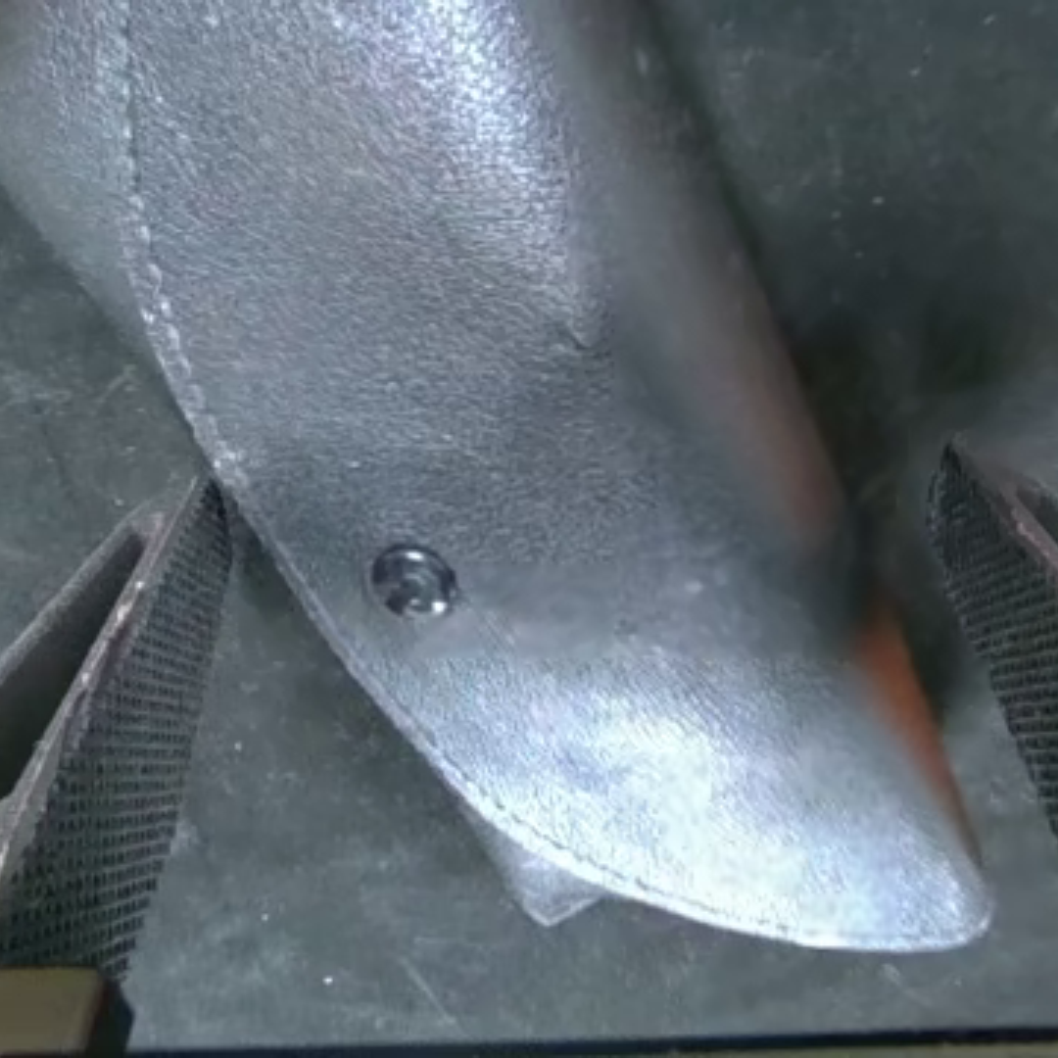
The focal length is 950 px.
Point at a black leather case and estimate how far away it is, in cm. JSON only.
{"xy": [551, 442], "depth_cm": 9.3}
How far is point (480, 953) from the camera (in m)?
0.169
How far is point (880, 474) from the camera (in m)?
0.141
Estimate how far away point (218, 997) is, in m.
0.167
